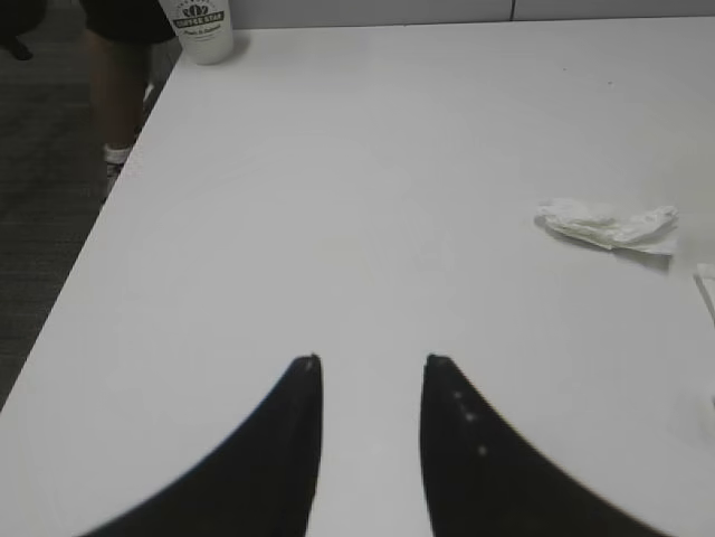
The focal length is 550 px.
Is the spot at pixel <223, 363> set back farther from the camera than the spot at pixel <687, 152>?

no

Give a pixel on a paper cup, and its distance along the optical axis in centimetres.

<202, 27>, 58.8 cm

